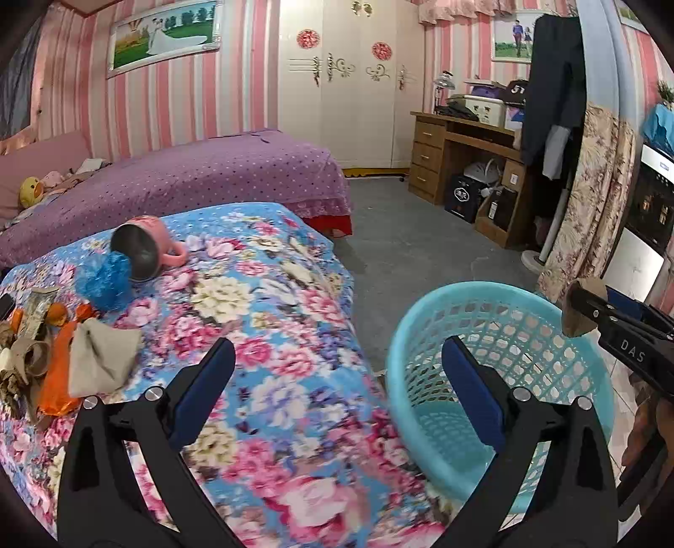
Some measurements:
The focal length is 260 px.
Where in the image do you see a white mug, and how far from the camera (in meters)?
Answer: white mug not visible
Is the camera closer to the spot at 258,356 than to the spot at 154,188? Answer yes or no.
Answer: yes
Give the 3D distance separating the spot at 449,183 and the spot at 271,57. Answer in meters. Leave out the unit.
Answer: 2.269
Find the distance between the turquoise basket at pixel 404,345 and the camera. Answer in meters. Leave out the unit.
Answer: 0.195
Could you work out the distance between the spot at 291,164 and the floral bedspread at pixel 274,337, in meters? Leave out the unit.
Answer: 0.875
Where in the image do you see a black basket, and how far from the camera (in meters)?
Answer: black basket not visible
